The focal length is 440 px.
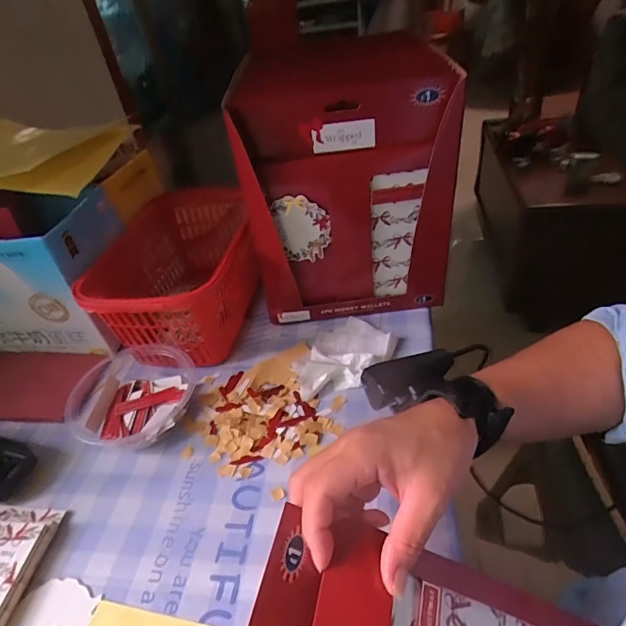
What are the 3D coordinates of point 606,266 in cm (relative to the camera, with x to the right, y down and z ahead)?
(91.8, -14.6, 136.5)

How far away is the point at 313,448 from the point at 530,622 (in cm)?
18.9

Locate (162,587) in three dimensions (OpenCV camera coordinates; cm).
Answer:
(-10.8, 19.7, 31.3)

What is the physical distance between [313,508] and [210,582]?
12.2 cm

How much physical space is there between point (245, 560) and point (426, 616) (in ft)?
0.44

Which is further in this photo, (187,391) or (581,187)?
(581,187)

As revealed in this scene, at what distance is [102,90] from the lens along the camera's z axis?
3.384ft

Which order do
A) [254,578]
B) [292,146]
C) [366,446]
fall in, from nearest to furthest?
[366,446] < [254,578] < [292,146]

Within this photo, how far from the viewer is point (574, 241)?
1.41 meters

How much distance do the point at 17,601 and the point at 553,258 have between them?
160.5cm

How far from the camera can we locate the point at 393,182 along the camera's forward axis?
0.40m

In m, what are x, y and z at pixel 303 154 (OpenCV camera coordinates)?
(-0.008, -0.142, 0.391)

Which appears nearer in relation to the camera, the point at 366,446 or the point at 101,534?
the point at 366,446

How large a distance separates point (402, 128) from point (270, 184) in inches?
5.23

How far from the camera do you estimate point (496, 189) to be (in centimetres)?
157.9

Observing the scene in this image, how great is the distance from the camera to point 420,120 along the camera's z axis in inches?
15.40

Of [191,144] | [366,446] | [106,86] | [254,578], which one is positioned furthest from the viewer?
[191,144]

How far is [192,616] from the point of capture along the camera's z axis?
11.69 inches

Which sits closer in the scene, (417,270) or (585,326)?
(585,326)

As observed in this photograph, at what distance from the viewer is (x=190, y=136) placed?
4.690 feet

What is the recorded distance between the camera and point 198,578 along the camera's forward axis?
0.31 metres

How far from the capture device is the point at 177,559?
0.33 m

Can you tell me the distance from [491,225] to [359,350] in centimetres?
152.0
